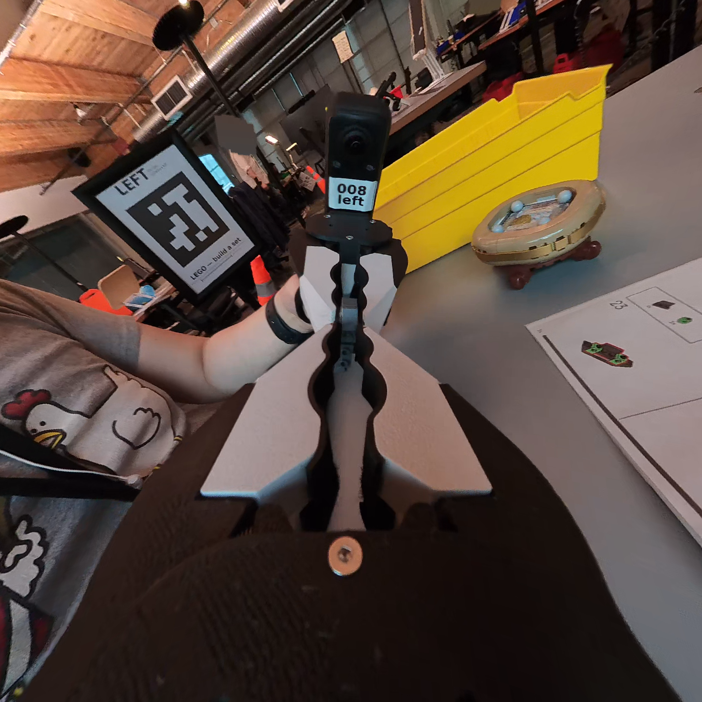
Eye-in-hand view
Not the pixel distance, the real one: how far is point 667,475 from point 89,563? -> 37.5 cm
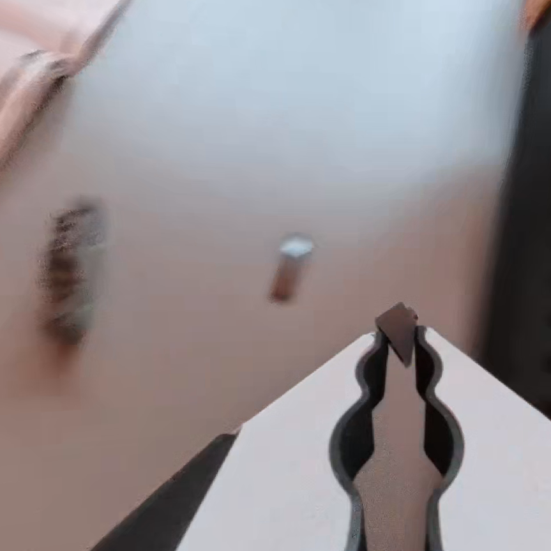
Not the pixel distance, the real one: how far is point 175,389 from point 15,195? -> 9.0 cm
